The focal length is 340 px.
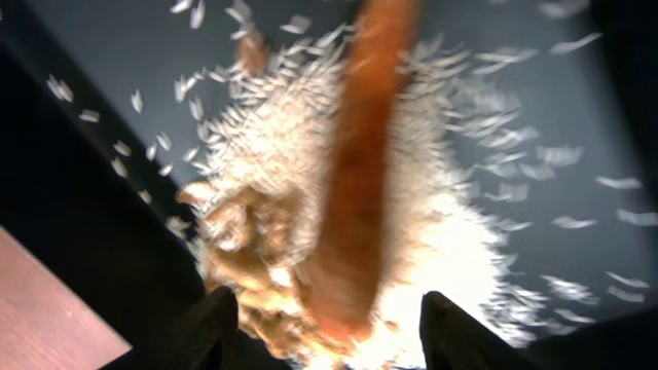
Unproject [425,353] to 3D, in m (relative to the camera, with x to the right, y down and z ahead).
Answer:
(0.026, 0.046, 0.092)

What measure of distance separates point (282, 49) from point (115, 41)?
61mm

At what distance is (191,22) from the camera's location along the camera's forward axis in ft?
0.36

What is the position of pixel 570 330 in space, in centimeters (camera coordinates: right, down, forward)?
(10.2, 6.1, 14.0)

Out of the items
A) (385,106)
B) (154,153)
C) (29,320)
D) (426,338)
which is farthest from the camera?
(29,320)

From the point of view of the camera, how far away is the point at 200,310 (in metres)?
0.08

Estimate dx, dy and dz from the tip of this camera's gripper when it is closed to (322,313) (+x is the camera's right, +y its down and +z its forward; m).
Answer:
(-0.002, 0.017, 0.037)

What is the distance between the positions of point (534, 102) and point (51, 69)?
172 millimetres

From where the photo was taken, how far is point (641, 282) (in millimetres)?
128

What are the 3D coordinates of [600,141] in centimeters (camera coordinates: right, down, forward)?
(8.9, -1.5, 10.9)

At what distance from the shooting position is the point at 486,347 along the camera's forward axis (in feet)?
0.20

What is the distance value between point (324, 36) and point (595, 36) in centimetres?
8.0

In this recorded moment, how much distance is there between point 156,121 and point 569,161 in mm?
149

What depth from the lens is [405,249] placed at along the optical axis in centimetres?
12.8

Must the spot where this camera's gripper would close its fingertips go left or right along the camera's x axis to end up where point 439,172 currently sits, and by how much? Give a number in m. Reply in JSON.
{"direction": "right", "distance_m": 0.040}

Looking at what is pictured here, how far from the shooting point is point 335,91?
4.39 inches

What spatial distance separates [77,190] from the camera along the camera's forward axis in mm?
130

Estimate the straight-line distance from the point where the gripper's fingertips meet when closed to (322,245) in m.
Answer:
0.03

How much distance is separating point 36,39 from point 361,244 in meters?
0.14

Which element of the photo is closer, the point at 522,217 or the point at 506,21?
the point at 506,21

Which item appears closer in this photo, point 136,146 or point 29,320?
point 136,146

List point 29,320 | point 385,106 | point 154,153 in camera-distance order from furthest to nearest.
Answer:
point 29,320, point 154,153, point 385,106

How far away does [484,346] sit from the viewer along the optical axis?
0.204 ft

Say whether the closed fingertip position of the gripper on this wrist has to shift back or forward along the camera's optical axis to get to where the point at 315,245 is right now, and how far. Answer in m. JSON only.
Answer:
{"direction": "forward", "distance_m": 0.034}

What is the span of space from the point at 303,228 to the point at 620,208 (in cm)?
11.4

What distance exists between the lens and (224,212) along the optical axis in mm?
130

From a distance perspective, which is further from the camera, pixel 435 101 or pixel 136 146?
pixel 136 146
